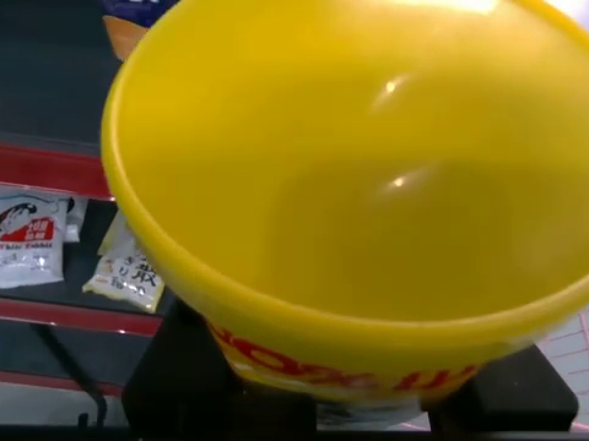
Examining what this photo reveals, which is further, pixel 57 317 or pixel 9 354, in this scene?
pixel 9 354

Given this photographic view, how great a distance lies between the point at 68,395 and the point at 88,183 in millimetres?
914

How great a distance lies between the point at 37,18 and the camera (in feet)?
1.43

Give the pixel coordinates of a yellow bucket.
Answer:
[378,195]

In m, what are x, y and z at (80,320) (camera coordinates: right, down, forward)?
(-0.376, 0.176, 0.696)

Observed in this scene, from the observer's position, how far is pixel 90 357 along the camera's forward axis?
1.01m

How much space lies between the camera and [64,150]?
0.33m

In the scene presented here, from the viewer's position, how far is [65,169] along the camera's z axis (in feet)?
1.11

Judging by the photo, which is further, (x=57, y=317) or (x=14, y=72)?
(x=57, y=317)

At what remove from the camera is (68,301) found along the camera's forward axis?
681 mm

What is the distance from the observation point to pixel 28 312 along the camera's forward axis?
68.9 cm

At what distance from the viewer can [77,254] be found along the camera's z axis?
28.50 inches

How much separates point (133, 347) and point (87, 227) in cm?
42.8

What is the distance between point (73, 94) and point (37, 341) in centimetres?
90.1

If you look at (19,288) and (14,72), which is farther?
(19,288)

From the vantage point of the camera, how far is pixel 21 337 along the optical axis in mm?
1020

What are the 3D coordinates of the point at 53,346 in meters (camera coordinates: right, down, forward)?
(-0.620, 0.323, 1.017)
